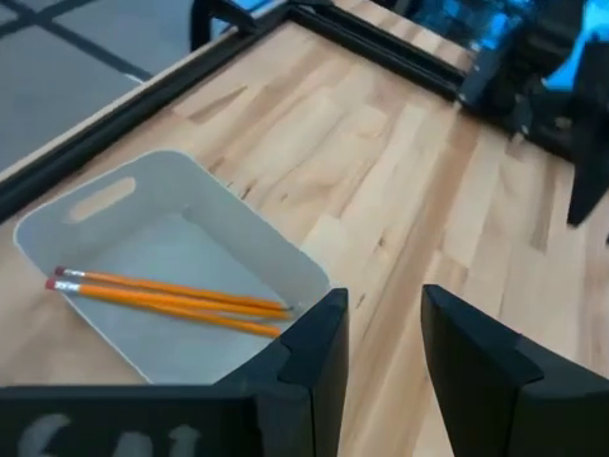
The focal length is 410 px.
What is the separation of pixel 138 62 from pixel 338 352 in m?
1.991

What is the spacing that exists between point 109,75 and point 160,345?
5.521 ft

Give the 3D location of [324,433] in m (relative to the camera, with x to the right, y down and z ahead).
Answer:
(0.003, 0.034, 0.068)

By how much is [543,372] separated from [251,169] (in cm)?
43.5

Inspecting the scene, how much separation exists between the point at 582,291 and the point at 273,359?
1.715 feet

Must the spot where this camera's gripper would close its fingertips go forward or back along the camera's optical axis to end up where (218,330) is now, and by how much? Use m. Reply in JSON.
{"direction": "forward", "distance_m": 0.249}

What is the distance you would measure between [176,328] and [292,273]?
0.347 feet

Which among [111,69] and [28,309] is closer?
[28,309]

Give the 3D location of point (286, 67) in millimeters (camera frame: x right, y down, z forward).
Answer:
(-25, -231, 598)

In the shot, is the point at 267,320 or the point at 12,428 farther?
the point at 267,320

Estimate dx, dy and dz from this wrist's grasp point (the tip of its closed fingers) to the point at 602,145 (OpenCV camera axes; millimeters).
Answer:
(205, -84, 183)

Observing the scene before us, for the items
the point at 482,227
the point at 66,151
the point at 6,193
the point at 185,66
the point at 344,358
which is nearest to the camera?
the point at 344,358

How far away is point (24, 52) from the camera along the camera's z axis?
5.608ft

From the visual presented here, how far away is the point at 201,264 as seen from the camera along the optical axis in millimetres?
390

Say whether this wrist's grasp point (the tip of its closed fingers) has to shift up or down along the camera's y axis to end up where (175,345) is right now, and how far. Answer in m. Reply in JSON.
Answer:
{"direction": "down", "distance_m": 0.075}

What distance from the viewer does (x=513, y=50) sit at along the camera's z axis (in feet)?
1.784

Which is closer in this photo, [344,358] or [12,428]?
[12,428]

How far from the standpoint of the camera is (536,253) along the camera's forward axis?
482 mm

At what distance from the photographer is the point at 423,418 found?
1.127 feet

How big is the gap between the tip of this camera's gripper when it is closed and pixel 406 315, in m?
0.310

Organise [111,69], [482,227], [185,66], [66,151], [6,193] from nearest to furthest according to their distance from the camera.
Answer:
[6,193]
[66,151]
[482,227]
[185,66]
[111,69]

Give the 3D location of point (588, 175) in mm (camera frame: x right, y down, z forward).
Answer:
(217, -40, 293)

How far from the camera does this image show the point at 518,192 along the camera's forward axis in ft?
1.778

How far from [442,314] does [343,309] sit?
0.070ft

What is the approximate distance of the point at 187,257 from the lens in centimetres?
39.3

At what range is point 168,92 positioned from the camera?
0.505 m

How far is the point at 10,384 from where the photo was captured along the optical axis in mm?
312
